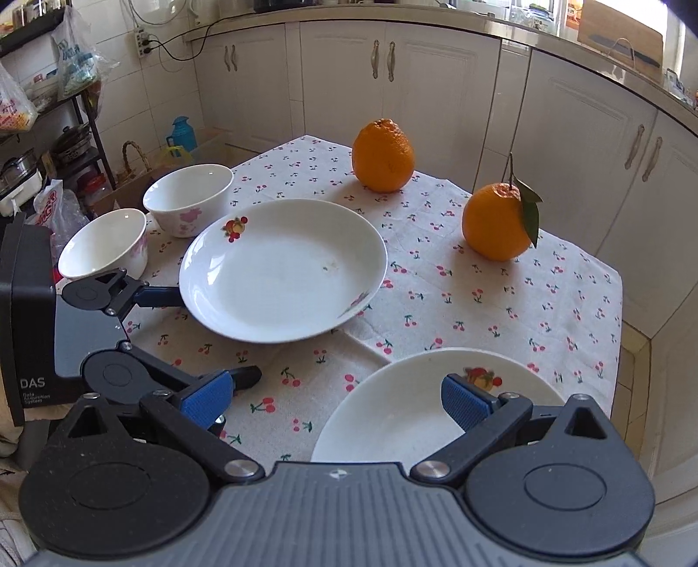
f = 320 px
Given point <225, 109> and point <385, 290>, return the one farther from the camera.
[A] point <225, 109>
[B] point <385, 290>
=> A
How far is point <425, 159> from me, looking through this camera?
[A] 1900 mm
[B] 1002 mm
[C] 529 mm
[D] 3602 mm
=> B
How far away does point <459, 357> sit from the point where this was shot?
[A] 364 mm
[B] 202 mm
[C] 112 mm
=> B
